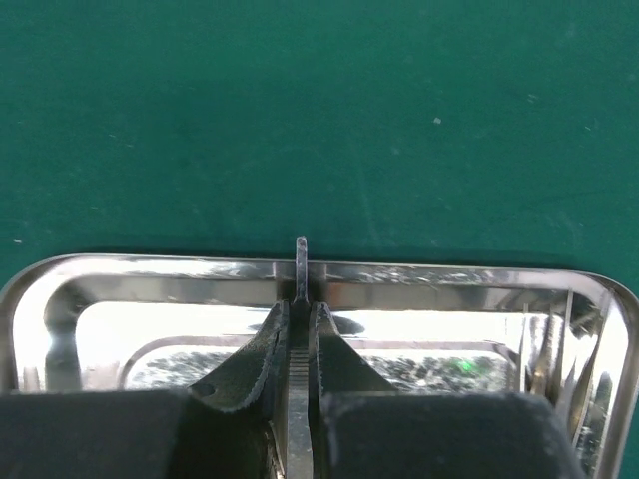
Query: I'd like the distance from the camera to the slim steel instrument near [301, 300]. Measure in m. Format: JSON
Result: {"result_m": 0.147}
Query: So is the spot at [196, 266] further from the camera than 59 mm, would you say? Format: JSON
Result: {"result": true}
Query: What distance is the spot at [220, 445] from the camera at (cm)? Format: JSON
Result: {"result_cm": 5.7}
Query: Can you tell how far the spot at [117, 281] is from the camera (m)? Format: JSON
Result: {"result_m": 0.144}
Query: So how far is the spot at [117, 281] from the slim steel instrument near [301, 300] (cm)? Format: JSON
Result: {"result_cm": 6.9}
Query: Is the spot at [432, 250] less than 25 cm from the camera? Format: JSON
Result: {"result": true}
